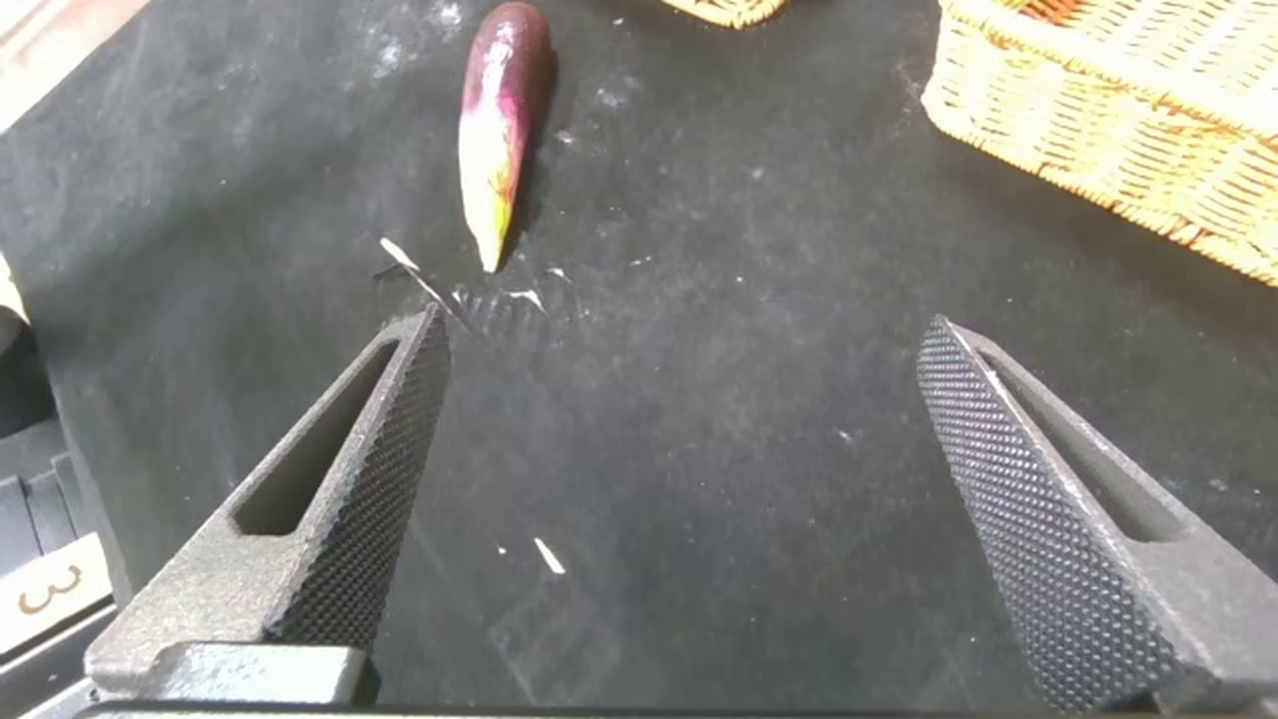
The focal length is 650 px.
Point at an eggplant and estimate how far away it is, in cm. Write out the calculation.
Position in the image: (496, 122)
Edge pixels: (457, 128), (534, 141)
Span in the image = √((534 - 457)² + (141 - 128)²) = 78 px
Physical span ≈ 4.3 cm
Distance from the camera = focal length · physical span / span in the image = 650 · 4.3 / 78 = 35.8 cm
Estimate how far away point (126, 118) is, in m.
0.543
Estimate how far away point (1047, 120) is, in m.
0.258
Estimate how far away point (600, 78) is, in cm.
39.0
